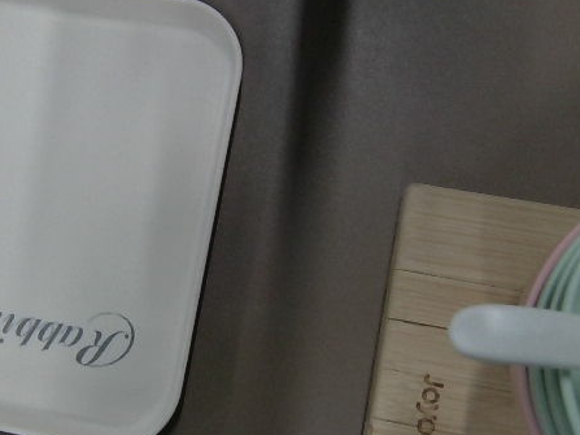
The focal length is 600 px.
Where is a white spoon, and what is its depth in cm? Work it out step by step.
Position in the image: (500, 334)
Edges: (553, 366), (557, 312)
Span in the image = √((557 − 553)² + (366 − 312)²) = 54 px
Actual span ≈ 1.5 cm
Distance from the camera = focal length × actual span ÷ span in the image = 600 × 1.5 ÷ 54 = 16.7 cm
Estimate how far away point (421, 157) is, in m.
0.288
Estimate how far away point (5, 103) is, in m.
0.309
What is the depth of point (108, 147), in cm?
30.1
